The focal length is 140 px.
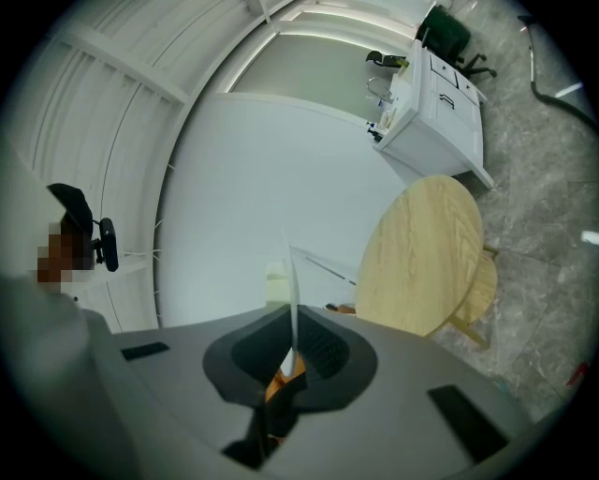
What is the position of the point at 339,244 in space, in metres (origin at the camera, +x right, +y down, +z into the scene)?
(0.282, 0.045, 1.011)

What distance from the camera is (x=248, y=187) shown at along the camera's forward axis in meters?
1.012

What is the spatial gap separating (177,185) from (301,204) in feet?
4.020

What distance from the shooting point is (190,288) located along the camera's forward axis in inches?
46.69

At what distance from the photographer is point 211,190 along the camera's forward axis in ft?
3.417

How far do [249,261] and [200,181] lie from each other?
823 mm

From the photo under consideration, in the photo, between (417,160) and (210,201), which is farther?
(210,201)

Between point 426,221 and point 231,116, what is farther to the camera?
point 231,116

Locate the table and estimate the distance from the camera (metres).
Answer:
(421, 252), 0.292 metres

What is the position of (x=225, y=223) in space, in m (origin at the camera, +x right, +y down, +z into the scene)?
(-0.610, -0.117, 1.064)

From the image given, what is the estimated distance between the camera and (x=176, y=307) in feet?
4.092

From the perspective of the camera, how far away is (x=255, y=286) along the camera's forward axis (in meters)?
1.107

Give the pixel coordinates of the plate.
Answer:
(291,282)

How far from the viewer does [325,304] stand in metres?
1.078

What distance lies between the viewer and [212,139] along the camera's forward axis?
981 mm

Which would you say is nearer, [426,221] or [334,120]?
[426,221]

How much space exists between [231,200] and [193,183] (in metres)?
0.459

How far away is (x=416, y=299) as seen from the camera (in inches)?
9.98

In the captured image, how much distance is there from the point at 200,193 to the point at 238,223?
0.464 meters
